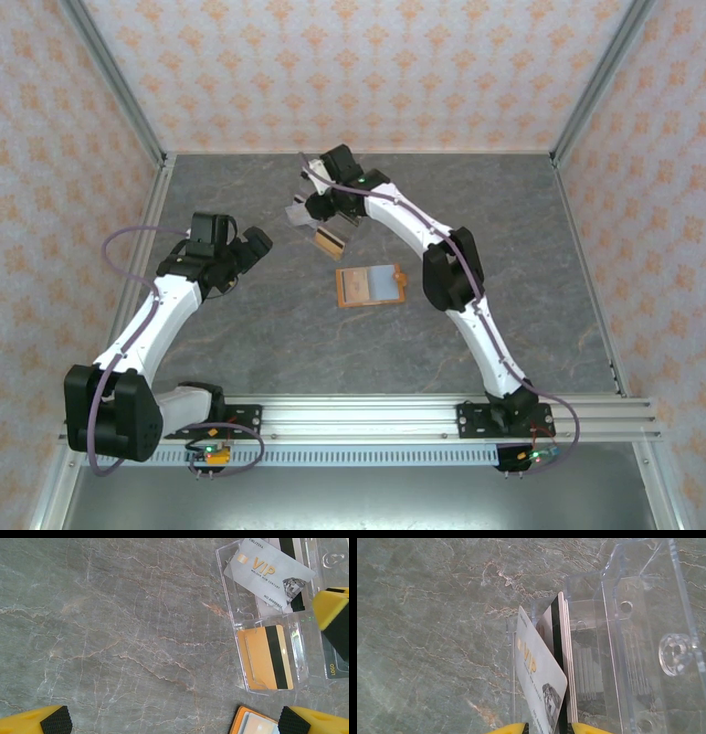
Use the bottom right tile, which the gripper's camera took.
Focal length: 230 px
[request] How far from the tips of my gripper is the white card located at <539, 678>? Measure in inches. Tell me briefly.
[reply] The white card located at <539, 678> is 1.7 inches away.
